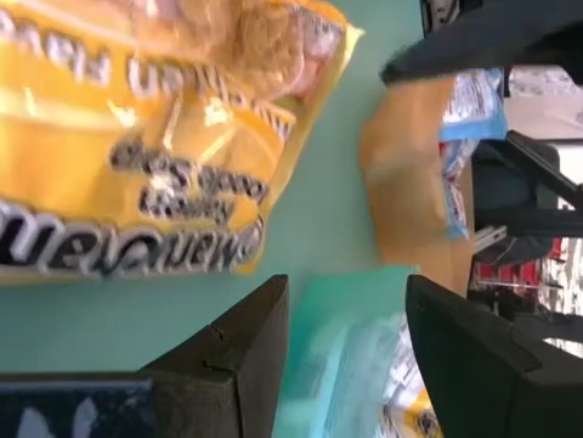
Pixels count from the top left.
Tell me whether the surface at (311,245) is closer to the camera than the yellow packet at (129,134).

no

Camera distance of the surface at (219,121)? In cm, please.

about 10.9 centimeters

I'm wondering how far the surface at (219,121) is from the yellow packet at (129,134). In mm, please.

about 26 millimeters

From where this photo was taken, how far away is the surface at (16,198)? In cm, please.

about 7.9 centimeters

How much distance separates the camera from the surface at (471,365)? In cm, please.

about 6.7 centimeters

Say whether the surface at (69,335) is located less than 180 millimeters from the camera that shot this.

yes

